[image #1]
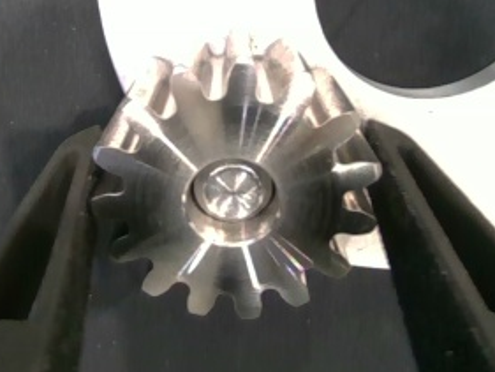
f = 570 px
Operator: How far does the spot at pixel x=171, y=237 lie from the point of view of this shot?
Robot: 0.102 metres
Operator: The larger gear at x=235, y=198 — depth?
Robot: 0.101 metres
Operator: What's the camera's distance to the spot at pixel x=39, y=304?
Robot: 0.076 metres
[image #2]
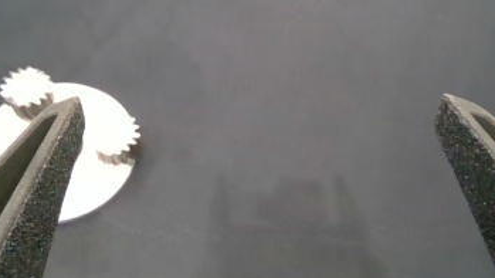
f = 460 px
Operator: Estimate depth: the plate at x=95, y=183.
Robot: 0.394 metres
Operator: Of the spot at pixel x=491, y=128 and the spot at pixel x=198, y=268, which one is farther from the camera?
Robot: The spot at pixel x=198, y=268
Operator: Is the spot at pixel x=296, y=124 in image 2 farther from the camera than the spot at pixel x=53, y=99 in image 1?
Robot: Yep
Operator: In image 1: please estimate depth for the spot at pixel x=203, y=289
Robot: 0.107 metres
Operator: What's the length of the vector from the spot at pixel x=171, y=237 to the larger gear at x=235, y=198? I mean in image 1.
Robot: 0.013 metres
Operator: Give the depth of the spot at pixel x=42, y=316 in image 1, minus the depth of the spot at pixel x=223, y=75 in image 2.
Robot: -0.406 metres
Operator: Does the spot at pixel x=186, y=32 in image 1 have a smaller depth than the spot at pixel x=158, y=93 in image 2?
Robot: Yep
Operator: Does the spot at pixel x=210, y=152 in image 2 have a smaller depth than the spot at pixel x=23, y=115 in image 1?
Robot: Nope
